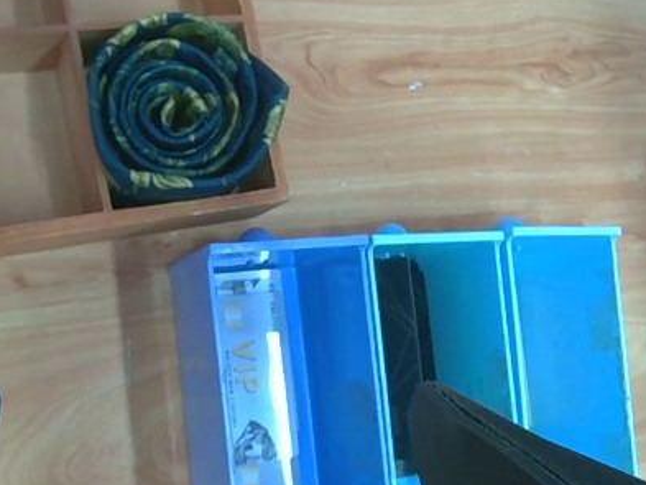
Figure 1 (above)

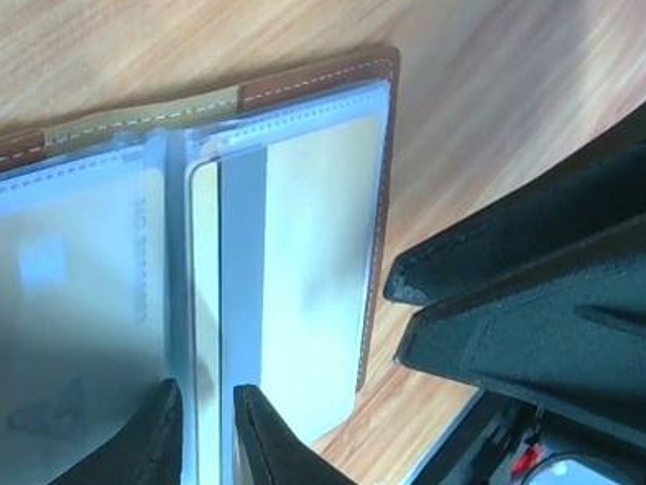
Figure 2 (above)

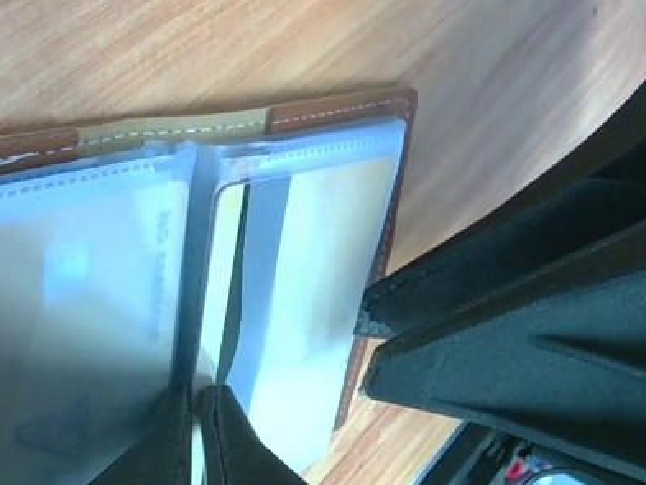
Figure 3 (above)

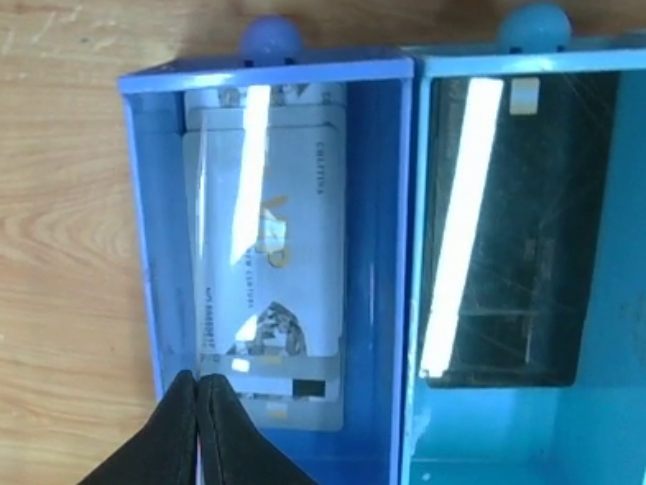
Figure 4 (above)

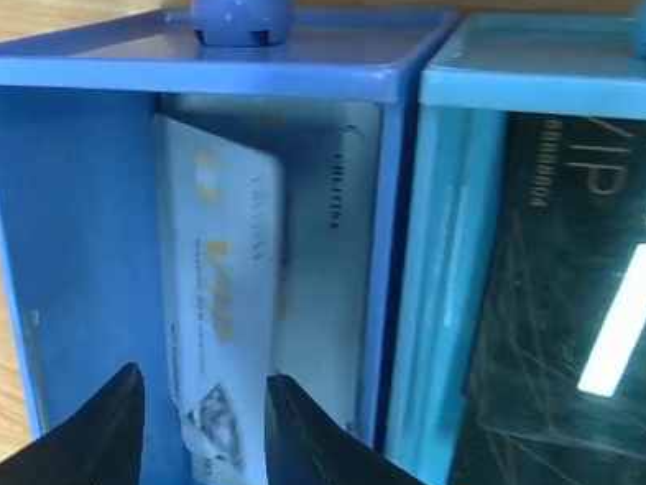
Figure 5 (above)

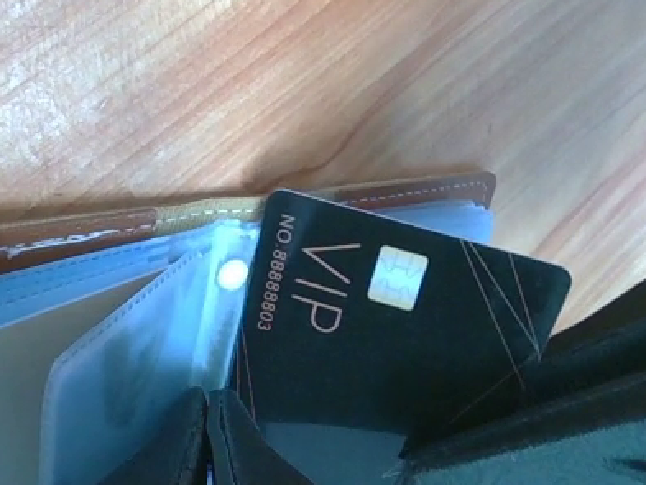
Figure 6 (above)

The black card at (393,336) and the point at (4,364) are three inches apart.
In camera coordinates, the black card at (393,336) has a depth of five inches.
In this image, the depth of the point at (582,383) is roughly five inches.
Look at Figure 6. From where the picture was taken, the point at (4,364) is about four inches away.
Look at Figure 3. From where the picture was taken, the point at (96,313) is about four inches away.
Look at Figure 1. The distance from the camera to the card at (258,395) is fourteen inches.
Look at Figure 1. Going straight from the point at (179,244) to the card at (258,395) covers three inches.
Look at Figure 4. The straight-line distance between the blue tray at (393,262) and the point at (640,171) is three inches.
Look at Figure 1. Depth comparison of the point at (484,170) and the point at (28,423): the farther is the point at (484,170).
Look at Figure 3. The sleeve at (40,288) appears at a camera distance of four inches.
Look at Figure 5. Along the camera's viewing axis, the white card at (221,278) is seven inches out.
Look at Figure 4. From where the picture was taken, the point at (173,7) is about ten inches away.
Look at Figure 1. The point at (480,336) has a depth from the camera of fifteen inches.
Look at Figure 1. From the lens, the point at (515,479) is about four inches away.
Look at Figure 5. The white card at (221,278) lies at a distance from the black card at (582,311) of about three inches.
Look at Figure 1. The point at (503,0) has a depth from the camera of nineteen inches.
